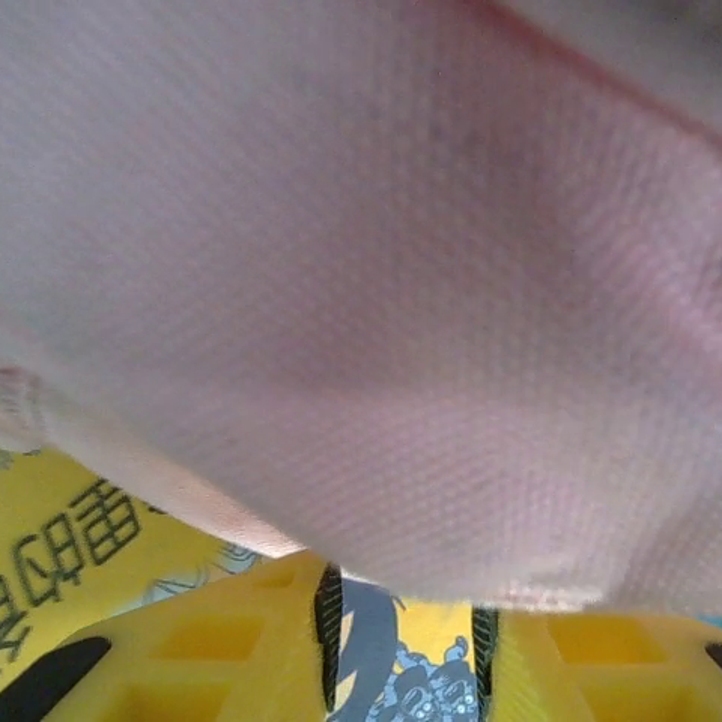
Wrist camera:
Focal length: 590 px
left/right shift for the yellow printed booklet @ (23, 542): 8.3 centimeters to the left
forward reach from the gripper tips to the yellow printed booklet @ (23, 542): 2.7 centimeters
